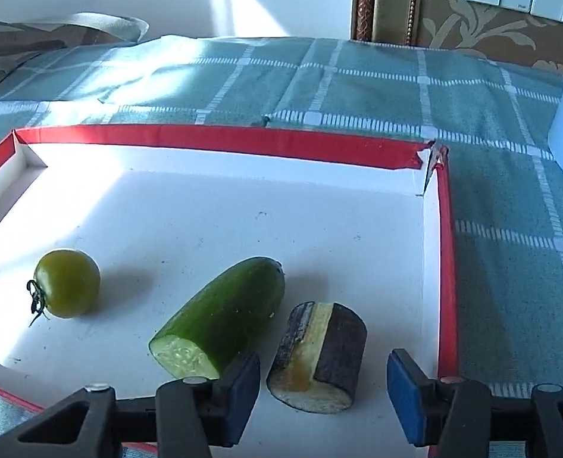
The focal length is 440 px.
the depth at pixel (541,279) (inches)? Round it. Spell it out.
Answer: Nine inches
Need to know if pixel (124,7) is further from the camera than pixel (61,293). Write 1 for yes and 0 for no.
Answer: 1
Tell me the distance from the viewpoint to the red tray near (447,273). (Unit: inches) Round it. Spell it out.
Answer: Seven inches
